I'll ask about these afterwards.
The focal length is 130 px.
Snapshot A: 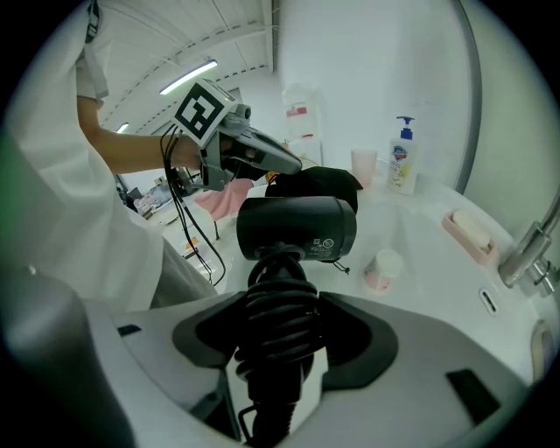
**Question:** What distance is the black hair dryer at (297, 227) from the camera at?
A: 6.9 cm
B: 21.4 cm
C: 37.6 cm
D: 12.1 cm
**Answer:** D: 12.1 cm

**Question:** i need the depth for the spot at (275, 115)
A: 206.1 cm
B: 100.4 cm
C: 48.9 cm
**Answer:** A: 206.1 cm

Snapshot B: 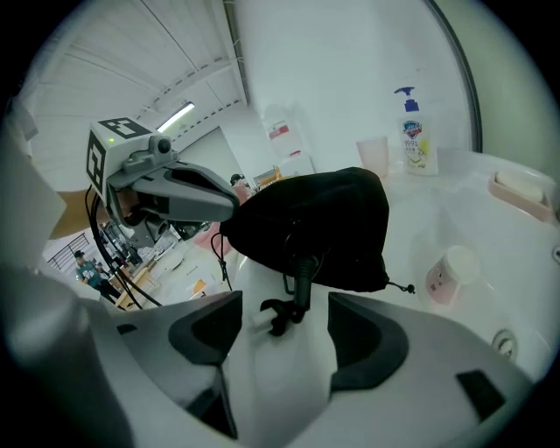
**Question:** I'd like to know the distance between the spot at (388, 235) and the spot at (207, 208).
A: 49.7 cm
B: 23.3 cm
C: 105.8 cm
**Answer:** B: 23.3 cm

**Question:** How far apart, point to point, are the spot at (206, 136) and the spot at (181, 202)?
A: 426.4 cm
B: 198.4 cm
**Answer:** A: 426.4 cm

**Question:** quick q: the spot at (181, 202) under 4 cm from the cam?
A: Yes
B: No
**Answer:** B: No

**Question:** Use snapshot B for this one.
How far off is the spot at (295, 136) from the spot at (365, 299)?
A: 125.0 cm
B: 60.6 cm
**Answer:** A: 125.0 cm

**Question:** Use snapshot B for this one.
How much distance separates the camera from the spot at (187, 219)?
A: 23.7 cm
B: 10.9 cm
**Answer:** B: 10.9 cm

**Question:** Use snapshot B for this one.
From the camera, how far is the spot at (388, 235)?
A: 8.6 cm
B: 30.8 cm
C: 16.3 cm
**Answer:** C: 16.3 cm

